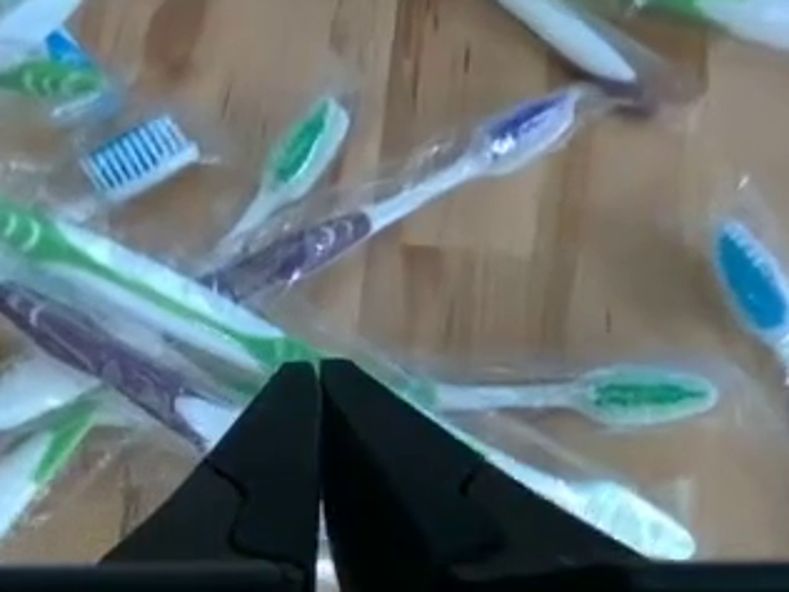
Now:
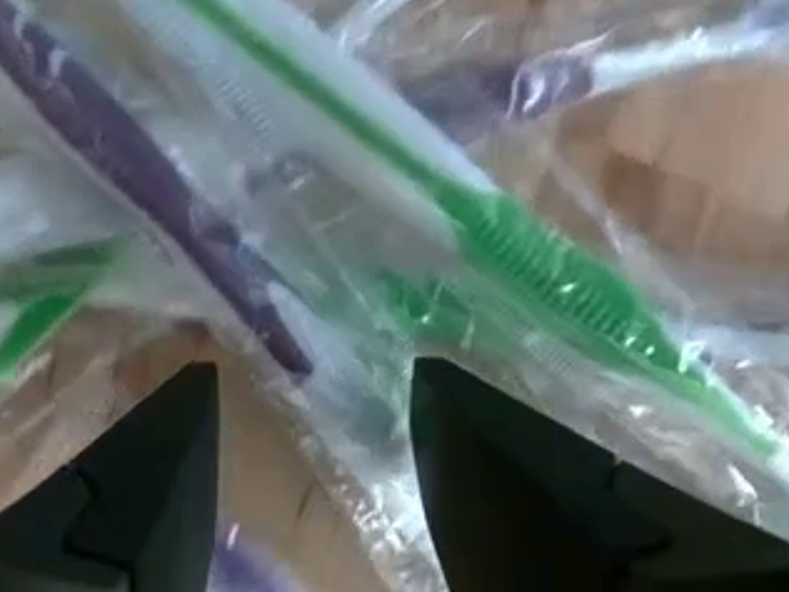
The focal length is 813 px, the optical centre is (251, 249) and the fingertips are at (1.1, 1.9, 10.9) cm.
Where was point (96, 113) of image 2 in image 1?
[62, 334]
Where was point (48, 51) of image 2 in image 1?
[29, 310]
